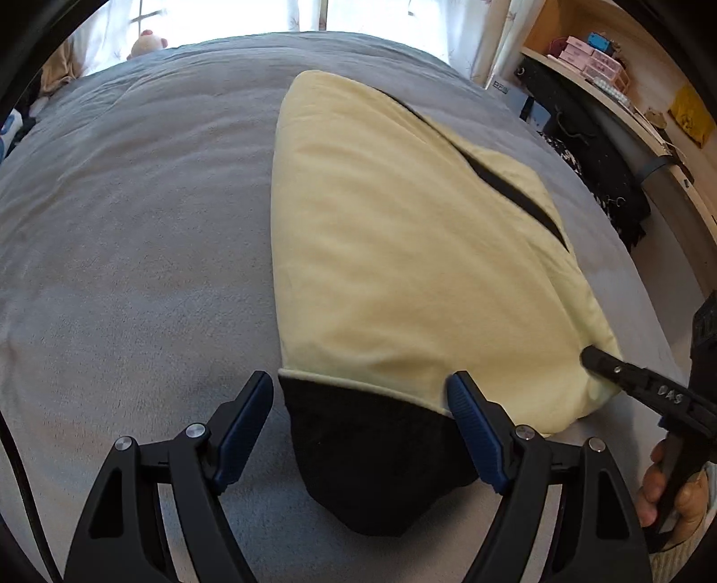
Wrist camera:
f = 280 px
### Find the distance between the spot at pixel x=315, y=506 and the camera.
10.5 cm.

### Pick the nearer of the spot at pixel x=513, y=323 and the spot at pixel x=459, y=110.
The spot at pixel x=513, y=323 sits closer.

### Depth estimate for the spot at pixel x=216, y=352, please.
Estimated at 13.6 cm.

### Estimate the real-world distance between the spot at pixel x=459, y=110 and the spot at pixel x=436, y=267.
Roughly 47.4 cm in a straight line.

